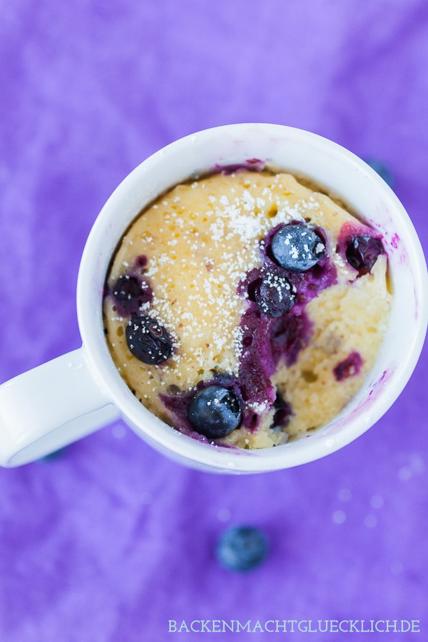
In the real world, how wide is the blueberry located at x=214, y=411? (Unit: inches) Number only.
0.5
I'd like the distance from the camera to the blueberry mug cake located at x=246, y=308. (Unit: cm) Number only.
25.7
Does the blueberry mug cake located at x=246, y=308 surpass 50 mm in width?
Yes.
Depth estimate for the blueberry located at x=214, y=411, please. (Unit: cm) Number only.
24.8
